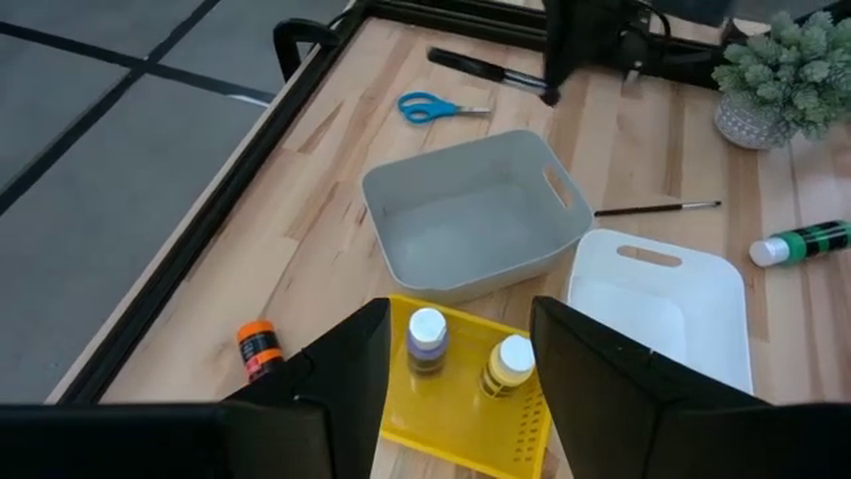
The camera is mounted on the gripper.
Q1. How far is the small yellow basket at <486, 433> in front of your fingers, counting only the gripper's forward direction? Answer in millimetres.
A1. roughly 197 millimetres

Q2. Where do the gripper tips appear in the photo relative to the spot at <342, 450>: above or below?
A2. above

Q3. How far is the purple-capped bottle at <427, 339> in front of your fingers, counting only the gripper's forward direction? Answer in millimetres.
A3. roughly 174 millimetres

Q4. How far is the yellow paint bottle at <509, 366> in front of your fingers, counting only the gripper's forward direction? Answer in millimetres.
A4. roughly 162 millimetres

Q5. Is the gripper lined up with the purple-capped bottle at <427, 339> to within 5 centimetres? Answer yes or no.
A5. no

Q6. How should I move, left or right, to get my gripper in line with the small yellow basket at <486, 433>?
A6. right

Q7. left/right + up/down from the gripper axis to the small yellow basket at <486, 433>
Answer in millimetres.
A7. right: 39 millimetres, down: 226 millimetres

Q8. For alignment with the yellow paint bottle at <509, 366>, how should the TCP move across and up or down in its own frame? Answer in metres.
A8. right: 0.047 metres, down: 0.131 metres

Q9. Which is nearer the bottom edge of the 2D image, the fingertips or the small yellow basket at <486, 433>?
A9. the small yellow basket at <486, 433>

